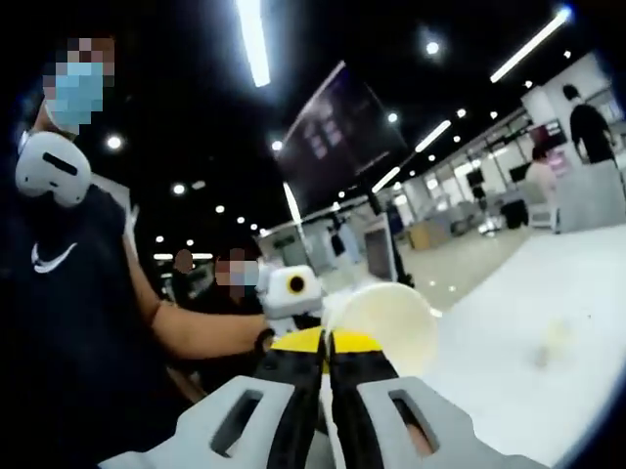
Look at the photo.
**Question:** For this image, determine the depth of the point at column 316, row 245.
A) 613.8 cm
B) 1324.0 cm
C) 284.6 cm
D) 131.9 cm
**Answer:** A) 613.8 cm

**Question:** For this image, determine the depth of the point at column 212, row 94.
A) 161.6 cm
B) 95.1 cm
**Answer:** A) 161.6 cm

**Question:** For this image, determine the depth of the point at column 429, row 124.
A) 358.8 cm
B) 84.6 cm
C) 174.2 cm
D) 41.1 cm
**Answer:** A) 358.8 cm

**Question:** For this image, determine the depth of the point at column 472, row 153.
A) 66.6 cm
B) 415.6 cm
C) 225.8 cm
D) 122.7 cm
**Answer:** B) 415.6 cm

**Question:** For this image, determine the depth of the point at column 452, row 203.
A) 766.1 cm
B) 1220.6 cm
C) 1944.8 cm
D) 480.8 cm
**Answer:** D) 480.8 cm

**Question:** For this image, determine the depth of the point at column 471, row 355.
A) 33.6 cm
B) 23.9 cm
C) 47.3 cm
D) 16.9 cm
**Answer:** A) 33.6 cm

